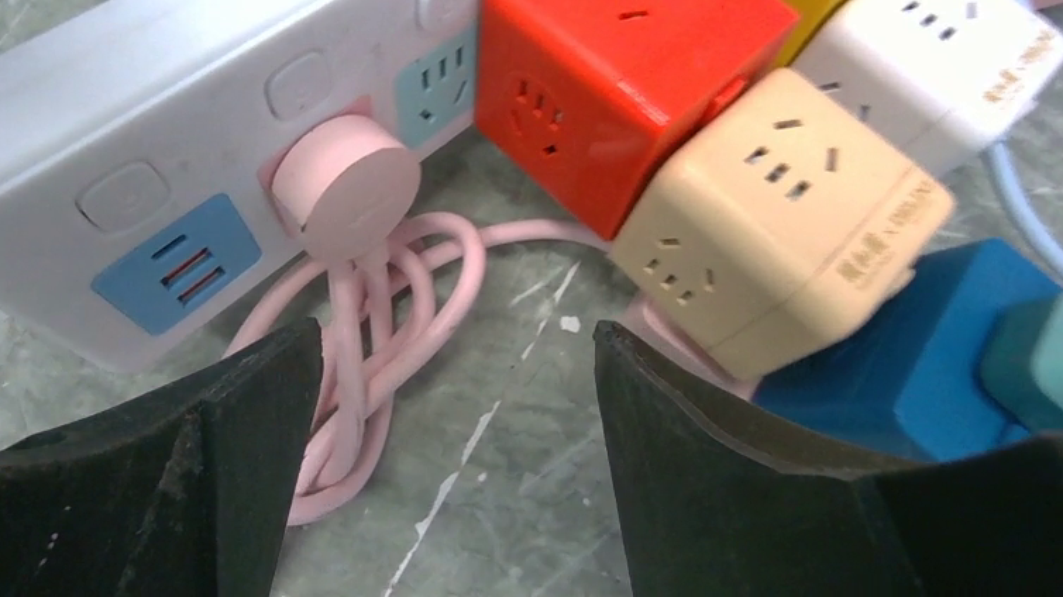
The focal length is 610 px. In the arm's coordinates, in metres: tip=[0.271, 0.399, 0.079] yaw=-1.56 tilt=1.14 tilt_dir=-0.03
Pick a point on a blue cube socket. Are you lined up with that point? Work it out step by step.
Blue cube socket: pixel (183, 265)
Going straight down, the gripper lands at: (449, 360)
Gap right in the image ≈ -0.065 m
Gap up in the image ≈ 0.015 m
Image right, in the arm's axes = (cos(yaw), sin(yaw)) = (cos(-1.56), sin(-1.56)) = (0.011, -1.000)
Image up, in the arm's axes = (-sin(yaw), cos(yaw)) = (1.000, 0.011)
Move = gap right × image right + gap up × image up = -0.065 × (0.011, -1.000) + 0.015 × (1.000, 0.011) = (0.014, 0.065) m
Target = tip + move = (0.271, 0.399) + (0.014, 0.065) = (0.285, 0.464) m
Length of the move = √(0.014² + 0.065²) = 0.066 m
Lined up (within 0.02 m)? 0.066 ≥ 0.02, so no
